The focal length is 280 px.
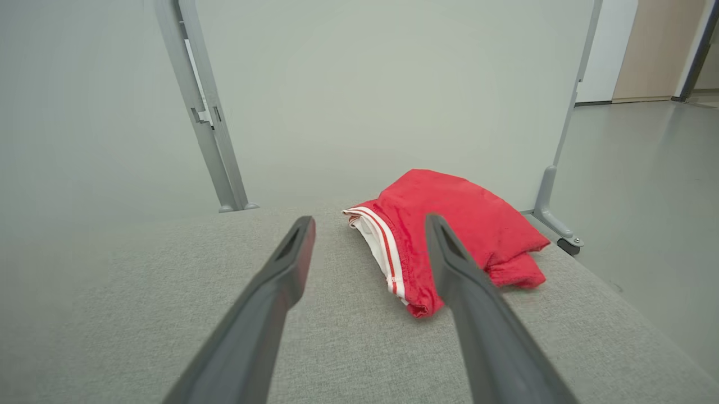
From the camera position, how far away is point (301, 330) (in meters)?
0.251

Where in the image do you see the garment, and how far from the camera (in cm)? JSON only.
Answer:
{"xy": [478, 222], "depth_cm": 30.6}

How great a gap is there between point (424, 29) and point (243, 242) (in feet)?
2.012

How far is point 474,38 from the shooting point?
66.5 cm

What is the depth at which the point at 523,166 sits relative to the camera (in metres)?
0.859

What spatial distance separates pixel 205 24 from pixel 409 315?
2.242 feet

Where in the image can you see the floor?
[646,196]

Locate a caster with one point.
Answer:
[567,238]

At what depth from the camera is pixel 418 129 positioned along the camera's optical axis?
74.8 cm

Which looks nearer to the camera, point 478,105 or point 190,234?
point 190,234

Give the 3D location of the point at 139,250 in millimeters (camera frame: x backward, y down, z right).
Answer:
(-372, 67, -304)

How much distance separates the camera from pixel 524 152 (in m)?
0.836

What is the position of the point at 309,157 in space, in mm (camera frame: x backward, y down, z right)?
(-737, -117, -136)

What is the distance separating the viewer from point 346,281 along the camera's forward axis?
30.0 cm

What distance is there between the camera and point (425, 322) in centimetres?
25.4

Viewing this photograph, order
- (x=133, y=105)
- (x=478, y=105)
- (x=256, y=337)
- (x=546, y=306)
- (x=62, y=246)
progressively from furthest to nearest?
(x=478, y=105), (x=133, y=105), (x=62, y=246), (x=546, y=306), (x=256, y=337)

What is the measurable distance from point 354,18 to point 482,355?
0.703m

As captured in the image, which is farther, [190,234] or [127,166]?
[127,166]

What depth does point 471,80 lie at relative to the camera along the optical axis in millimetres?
710

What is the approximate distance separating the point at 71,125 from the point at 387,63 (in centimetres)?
76.0
